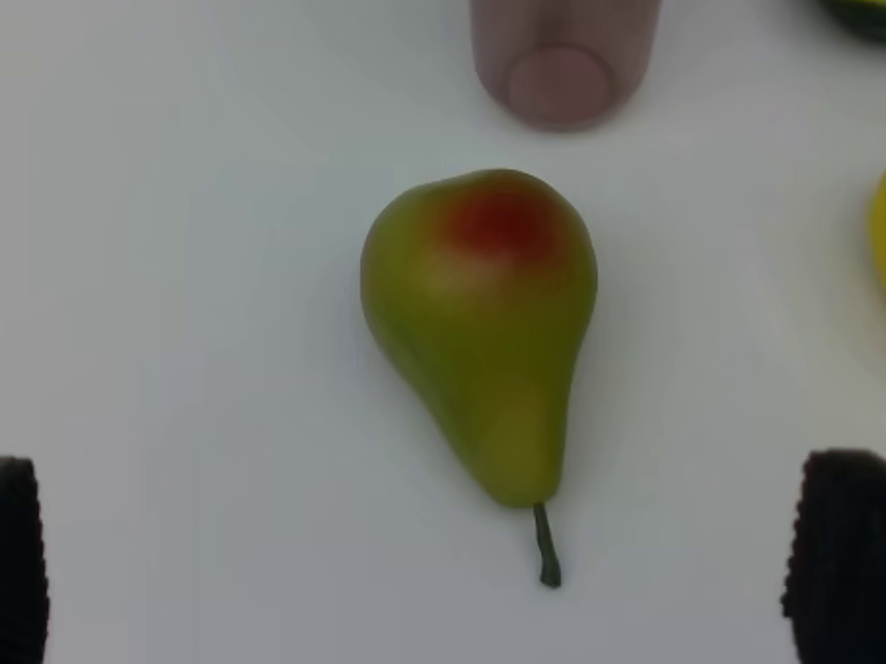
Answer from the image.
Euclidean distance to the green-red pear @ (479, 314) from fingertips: 8 in
